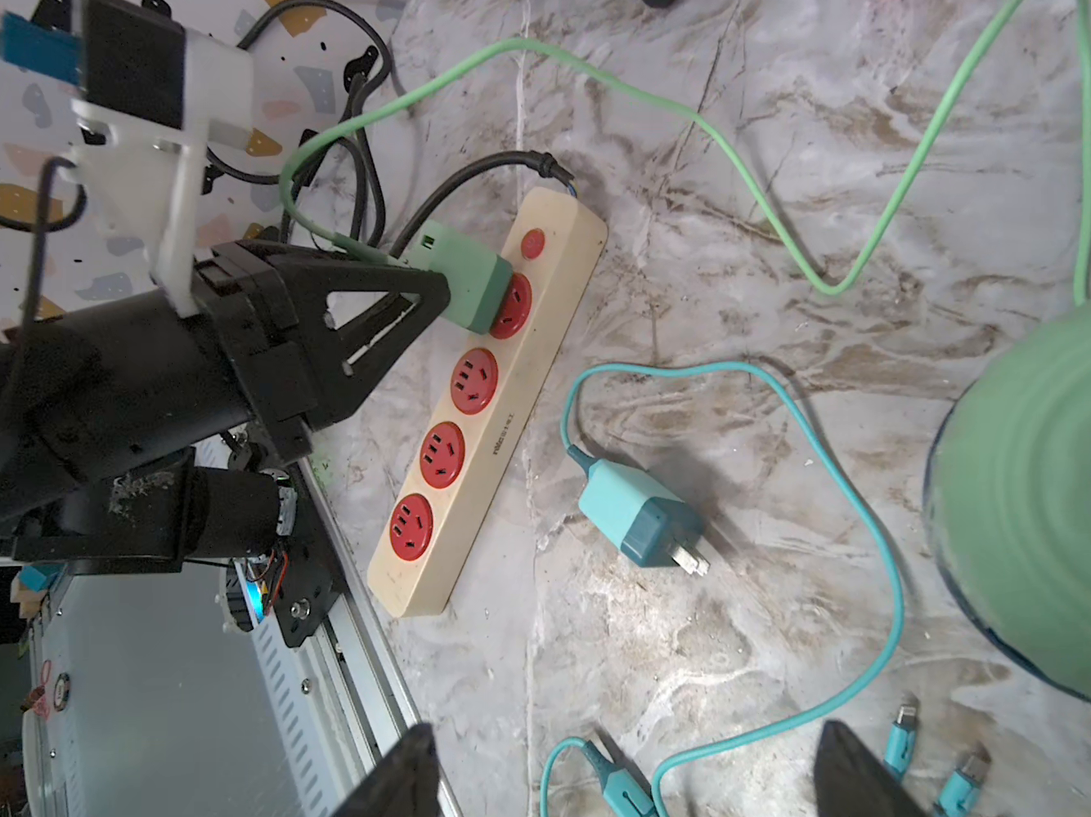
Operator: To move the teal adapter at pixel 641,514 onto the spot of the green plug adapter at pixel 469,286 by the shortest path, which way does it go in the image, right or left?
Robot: left
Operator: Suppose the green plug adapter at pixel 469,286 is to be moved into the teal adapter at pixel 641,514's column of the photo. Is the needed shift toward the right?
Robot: yes
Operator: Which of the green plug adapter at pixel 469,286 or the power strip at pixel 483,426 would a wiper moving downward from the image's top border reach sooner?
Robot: the green plug adapter
